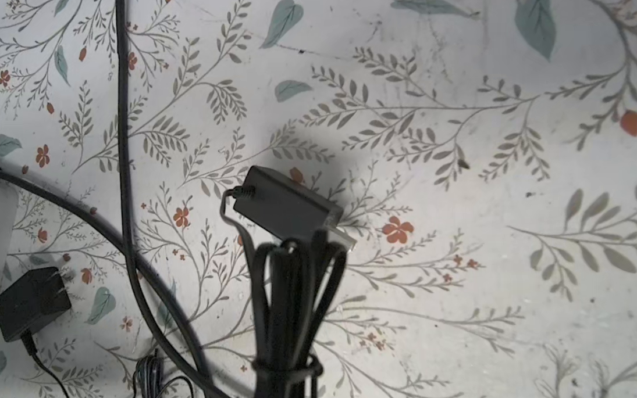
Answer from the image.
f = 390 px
[request] In this photo, does the point at (62, 279) lie less than 0.5 meters from the point the shot was taken from? Reply YES or NO.
[reply] YES
[request] In this photo, does the point at (326, 139) lie less than 0.1 meters from the point the shot was taken from? Reply YES or NO.
[reply] NO
[request] In this photo, does the point at (402, 118) lie less than 0.1 meters from the point the shot was taken from? Reply YES or NO.
[reply] NO
